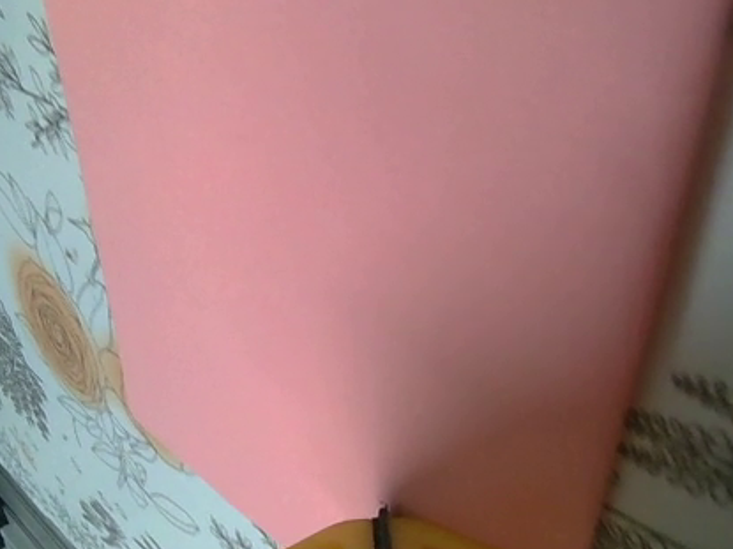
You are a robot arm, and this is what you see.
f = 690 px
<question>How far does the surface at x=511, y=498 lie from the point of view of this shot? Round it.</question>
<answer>It's roughly 8 centimeters from the lens.</answer>
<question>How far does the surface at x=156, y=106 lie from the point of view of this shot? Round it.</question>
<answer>It's roughly 10 centimeters from the lens.</answer>
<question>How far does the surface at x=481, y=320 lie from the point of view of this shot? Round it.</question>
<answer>It's roughly 7 centimeters from the lens.</answer>
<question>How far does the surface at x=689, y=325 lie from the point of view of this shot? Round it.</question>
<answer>It's roughly 5 centimeters from the lens.</answer>
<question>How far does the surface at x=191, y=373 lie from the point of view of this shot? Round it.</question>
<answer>It's roughly 12 centimeters from the lens.</answer>
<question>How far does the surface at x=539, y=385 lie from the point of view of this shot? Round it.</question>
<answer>It's roughly 7 centimeters from the lens.</answer>
